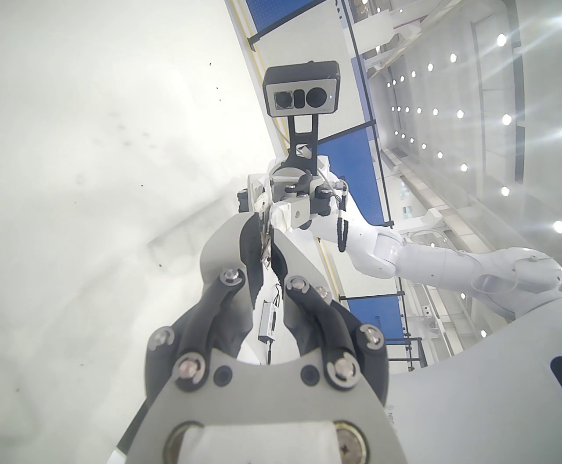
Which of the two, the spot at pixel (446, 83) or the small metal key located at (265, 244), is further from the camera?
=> spot at pixel (446, 83)
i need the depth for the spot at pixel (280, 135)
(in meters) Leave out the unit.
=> 2.934
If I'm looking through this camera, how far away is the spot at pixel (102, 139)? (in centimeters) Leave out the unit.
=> 18.9
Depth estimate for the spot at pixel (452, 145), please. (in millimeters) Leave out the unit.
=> 4937
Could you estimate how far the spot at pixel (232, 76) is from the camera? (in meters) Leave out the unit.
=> 0.473
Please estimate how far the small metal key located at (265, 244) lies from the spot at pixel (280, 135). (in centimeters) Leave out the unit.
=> 312.2
